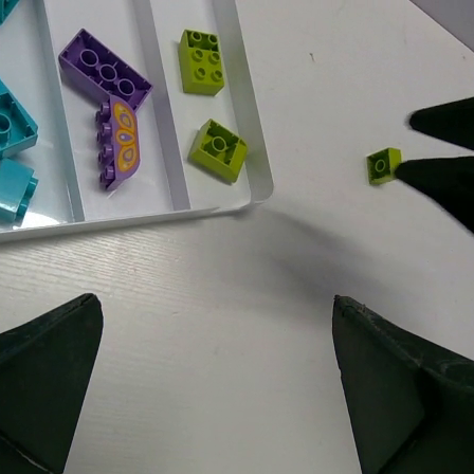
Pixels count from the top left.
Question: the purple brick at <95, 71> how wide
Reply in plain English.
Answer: In reality, the purple brick at <95, 71> is 1.4 inches wide.

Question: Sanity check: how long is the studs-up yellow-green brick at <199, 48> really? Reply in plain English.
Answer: End to end, the studs-up yellow-green brick at <199, 48> spans about 2.1 inches.

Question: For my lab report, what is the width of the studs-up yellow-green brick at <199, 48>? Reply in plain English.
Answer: The real-world width of the studs-up yellow-green brick at <199, 48> is close to 1.4 inches.

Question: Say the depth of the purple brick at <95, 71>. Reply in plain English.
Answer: Seen from the camera, the purple brick at <95, 71> lies at a depth of 12.3 inches.

